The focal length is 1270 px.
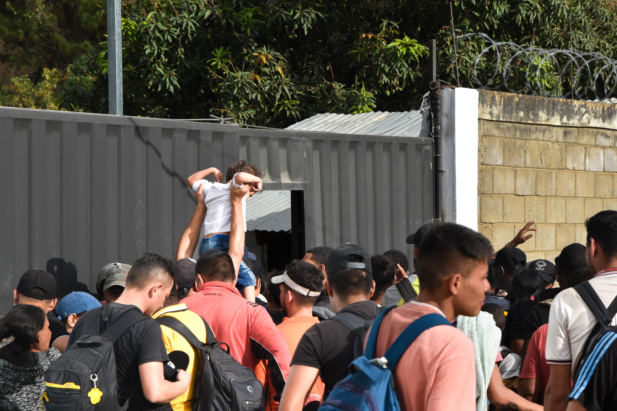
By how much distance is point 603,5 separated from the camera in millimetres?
32812

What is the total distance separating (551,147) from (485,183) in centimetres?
177

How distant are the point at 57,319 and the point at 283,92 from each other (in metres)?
19.0

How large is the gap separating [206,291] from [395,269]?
5.16 ft

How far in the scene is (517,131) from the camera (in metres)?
17.4

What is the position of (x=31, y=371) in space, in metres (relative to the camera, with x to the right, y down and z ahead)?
(-1.58, 0.95, 7.23)

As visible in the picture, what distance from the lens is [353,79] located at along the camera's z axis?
98.6 ft

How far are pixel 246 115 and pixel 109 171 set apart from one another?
15.3 m

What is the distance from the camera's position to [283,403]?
5.45 m

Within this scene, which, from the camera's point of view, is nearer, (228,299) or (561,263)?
(228,299)

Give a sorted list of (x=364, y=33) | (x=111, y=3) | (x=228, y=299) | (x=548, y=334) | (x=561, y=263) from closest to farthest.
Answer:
1. (x=548, y=334)
2. (x=228, y=299)
3. (x=561, y=263)
4. (x=111, y=3)
5. (x=364, y=33)

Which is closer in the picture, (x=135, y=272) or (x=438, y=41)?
(x=135, y=272)

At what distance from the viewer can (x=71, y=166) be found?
37.5ft

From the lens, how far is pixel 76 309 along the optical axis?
9.05m

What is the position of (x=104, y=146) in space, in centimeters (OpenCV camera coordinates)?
(-190, -55, 1181)

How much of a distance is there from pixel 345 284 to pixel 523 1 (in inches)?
906

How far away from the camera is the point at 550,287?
11258mm

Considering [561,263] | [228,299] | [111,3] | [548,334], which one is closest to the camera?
[548,334]

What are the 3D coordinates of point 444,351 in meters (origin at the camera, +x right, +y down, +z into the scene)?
(0.40, 0.43, 3.72)

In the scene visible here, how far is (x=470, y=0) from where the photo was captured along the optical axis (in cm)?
2731

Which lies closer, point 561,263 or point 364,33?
point 561,263

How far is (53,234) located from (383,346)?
7731mm

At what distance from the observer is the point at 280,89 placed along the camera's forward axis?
2719 cm
